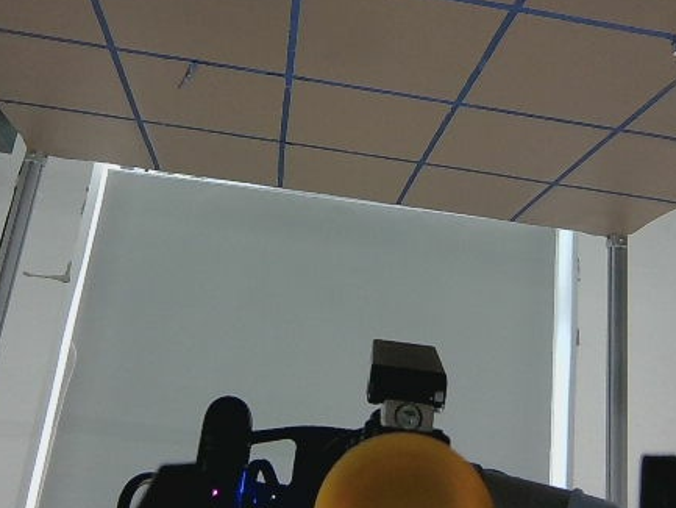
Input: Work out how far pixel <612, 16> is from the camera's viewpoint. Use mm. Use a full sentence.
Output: Pixel <612, 16> is at a depth of 765 millimeters.
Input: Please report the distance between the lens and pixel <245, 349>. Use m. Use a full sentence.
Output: Pixel <245, 349> has a depth from the camera of 2.504 meters.
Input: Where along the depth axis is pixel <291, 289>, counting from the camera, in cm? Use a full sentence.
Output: From the lens, pixel <291, 289> is about 254.3 centimeters away.
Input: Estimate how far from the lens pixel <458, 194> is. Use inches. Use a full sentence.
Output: Relative to the camera, pixel <458, 194> sits at a depth of 53.9 inches.
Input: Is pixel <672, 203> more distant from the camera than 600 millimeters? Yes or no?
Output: yes
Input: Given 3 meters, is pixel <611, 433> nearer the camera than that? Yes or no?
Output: yes
